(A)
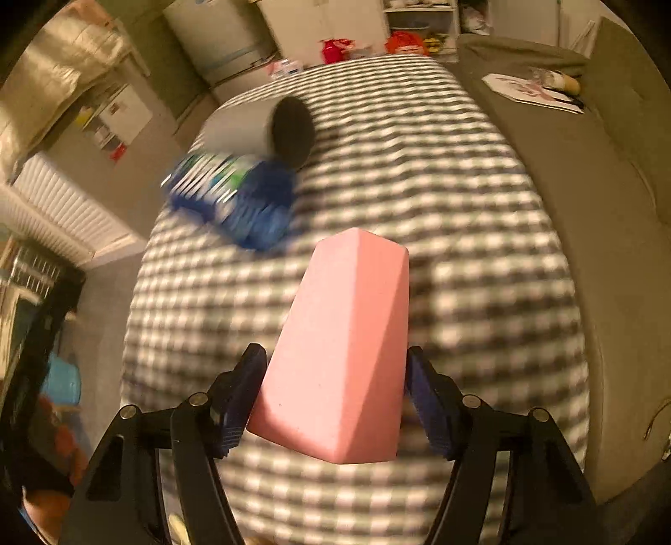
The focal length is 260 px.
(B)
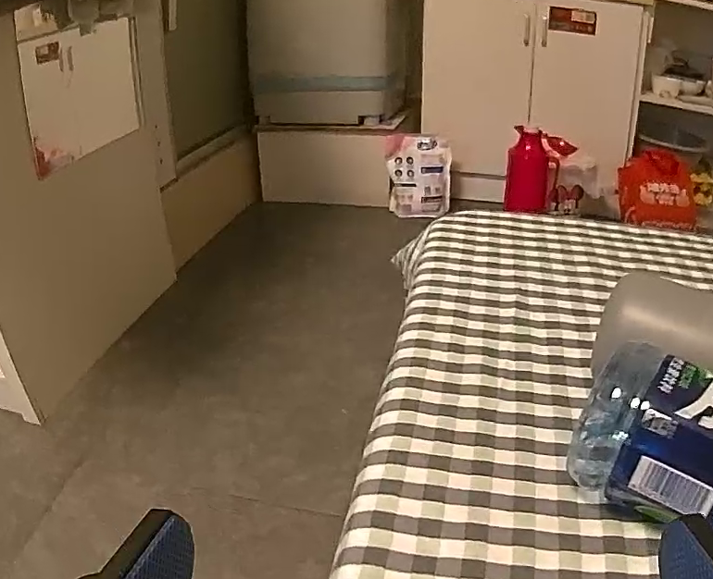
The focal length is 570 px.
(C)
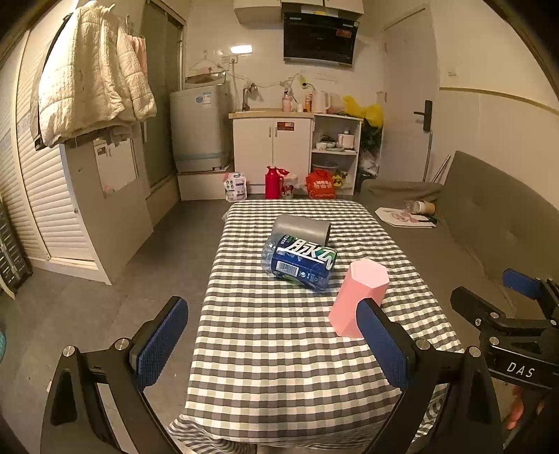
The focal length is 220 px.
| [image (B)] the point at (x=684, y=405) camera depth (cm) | 18.8 |
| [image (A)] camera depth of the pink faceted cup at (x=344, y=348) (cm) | 8.8 |
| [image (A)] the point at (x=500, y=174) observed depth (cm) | 16.3 |
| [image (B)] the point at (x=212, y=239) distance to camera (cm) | 175.6 |
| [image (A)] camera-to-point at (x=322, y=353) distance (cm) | 9.0 |
